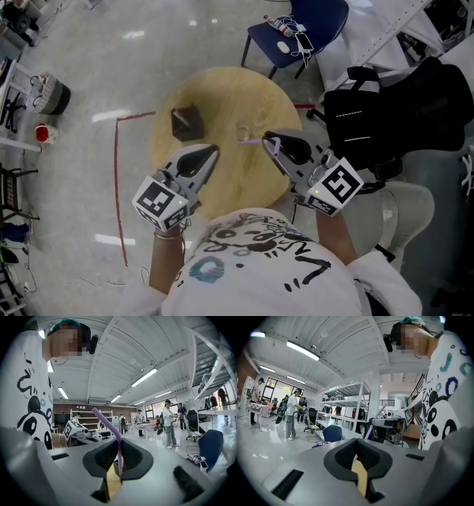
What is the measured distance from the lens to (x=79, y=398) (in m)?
3.665

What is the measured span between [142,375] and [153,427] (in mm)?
2882

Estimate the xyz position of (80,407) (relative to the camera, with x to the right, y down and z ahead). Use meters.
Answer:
(-2.794, -0.227, 3.601)

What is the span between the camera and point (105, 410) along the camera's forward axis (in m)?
5.049

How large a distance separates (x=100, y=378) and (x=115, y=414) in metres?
3.707

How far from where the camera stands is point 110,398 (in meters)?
4.588

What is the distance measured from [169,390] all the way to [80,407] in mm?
6947

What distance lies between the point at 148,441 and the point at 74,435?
308.6 cm

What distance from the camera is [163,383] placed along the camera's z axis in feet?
9.052

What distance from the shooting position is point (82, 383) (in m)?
2.363

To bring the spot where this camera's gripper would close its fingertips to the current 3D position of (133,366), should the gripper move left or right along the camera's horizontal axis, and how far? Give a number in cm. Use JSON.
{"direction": "right", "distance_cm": 51.4}

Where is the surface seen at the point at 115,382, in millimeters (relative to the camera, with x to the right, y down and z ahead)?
(-171, -1449, 2684)

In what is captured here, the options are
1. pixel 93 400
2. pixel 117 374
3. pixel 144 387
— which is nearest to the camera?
pixel 117 374

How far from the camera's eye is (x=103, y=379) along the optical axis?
2.360 metres

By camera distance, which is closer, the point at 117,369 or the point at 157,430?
the point at 117,369

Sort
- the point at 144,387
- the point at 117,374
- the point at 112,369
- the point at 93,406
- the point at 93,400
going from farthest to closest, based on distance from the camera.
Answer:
the point at 93,406 → the point at 93,400 → the point at 144,387 → the point at 117,374 → the point at 112,369

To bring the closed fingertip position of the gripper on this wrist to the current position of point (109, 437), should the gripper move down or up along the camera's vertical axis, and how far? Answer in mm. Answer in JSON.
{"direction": "down", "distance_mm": 1622}

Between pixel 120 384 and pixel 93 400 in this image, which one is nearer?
pixel 120 384

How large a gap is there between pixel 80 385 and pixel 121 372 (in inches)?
84.33

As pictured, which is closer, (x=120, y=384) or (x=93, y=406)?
(x=120, y=384)

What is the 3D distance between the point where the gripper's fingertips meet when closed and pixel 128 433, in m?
4.822

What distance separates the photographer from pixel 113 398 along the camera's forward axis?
4715 millimetres

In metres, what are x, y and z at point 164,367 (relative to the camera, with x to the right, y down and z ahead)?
(1.646, -1.588, 1.395)

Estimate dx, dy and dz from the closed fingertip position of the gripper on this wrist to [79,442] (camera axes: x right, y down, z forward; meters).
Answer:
(-0.142, 0.063, 0.058)

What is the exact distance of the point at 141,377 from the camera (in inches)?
73.78

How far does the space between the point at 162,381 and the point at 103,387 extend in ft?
11.128

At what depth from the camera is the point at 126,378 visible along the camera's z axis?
8.070ft
